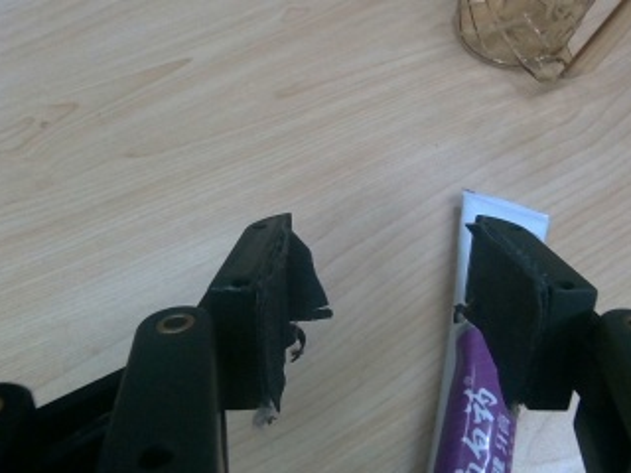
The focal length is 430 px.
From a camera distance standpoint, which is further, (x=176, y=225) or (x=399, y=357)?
(x=176, y=225)

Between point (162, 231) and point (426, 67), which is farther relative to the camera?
point (426, 67)

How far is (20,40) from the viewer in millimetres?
285

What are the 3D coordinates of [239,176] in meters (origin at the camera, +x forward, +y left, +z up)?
(0.234, 0.040, 0.032)

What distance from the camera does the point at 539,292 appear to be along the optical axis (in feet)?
0.236

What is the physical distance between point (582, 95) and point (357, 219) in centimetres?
15.5

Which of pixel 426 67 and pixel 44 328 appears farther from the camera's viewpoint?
pixel 426 67

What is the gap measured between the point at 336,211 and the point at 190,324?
15.5 centimetres

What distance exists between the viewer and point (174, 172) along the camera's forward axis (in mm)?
238

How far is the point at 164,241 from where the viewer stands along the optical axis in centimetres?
22.2

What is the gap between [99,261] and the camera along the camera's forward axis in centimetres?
22.0

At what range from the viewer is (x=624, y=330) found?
0.064 metres

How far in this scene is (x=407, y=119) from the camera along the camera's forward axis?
0.791 ft

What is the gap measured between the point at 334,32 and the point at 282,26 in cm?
3.3

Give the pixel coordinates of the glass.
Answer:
[527, 34]

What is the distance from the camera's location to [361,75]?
256mm

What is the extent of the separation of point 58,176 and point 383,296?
187 millimetres

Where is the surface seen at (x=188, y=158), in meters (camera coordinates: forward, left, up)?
(0.240, 0.069, 0.043)
